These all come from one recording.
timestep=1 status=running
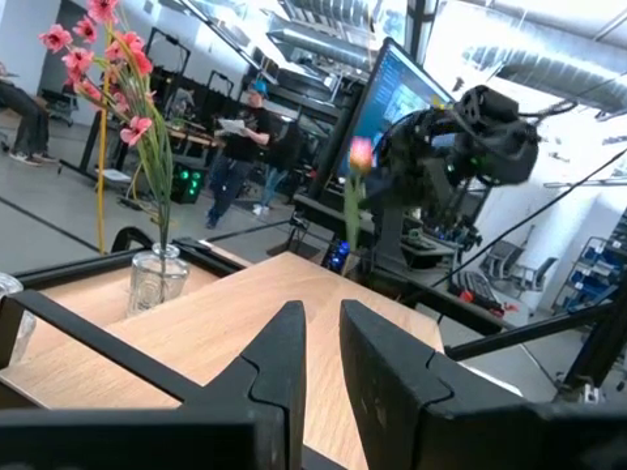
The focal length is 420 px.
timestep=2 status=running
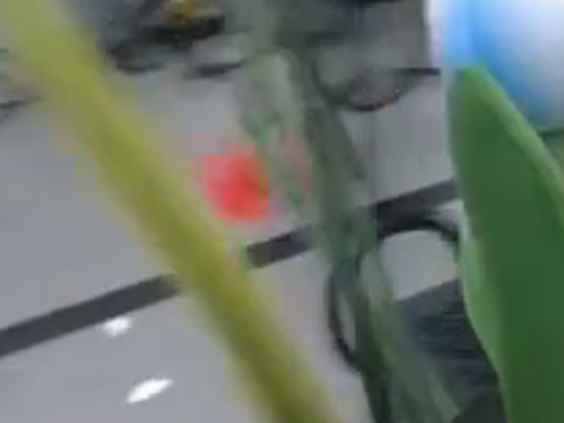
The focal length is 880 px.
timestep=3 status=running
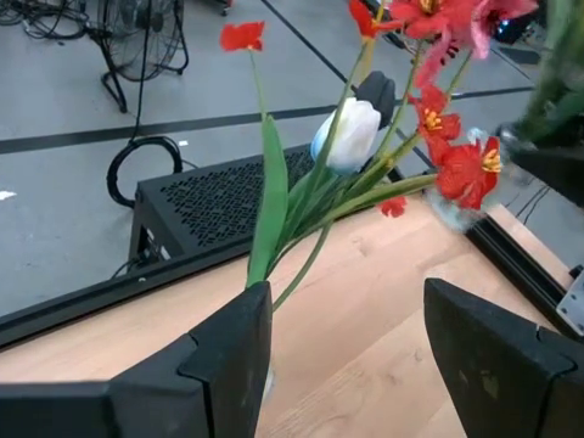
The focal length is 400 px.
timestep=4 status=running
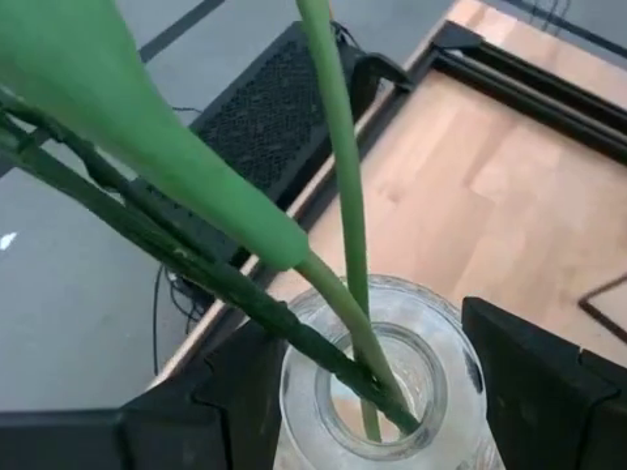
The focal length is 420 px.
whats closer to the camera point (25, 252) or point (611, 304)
Point (611, 304)
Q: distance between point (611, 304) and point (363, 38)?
~1.67 meters
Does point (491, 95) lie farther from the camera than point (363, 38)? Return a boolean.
False
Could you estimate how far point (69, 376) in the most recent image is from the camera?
~1.14 meters
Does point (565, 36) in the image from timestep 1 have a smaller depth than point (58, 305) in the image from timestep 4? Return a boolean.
False
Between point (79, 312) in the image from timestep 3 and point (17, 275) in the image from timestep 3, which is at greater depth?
Point (17, 275) in the image from timestep 3
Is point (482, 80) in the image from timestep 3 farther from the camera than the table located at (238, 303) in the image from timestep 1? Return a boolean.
True
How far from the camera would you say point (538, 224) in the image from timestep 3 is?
~2.42 meters
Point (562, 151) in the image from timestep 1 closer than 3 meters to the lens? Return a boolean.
False
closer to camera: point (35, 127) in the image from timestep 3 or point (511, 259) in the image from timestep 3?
Point (511, 259) in the image from timestep 3
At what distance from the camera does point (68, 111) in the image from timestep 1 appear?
~4.62 meters
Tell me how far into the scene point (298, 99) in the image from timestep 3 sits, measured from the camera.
~2.39 meters
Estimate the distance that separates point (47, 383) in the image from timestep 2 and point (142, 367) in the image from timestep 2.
~0.15 meters
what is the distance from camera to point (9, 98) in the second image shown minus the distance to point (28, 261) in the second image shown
~0.48 meters
